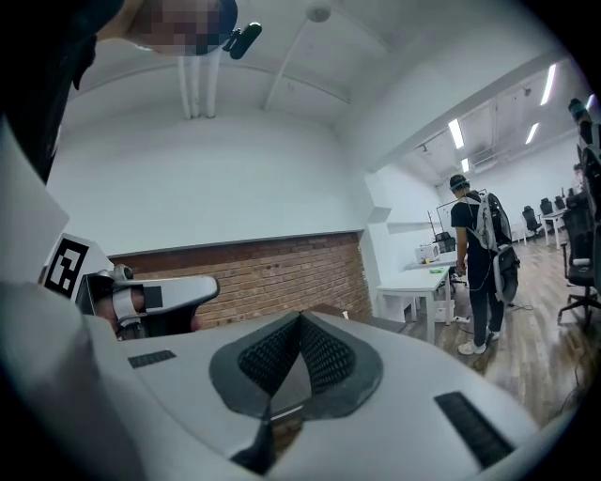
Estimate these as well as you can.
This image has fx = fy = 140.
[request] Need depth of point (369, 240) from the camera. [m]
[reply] Approx. 1.462 meters.
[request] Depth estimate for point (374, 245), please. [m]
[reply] Approx. 1.436 meters.
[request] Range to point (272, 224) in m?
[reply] Approx. 1.054 meters.
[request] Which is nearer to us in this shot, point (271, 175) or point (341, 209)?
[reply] Point (271, 175).
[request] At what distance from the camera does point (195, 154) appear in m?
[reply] Approx. 0.895 meters.
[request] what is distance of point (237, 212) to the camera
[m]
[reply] Approx. 0.957 meters.
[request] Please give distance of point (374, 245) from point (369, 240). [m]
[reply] Approx. 0.080 meters.
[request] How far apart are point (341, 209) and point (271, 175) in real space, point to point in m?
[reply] Approx. 0.757 meters.
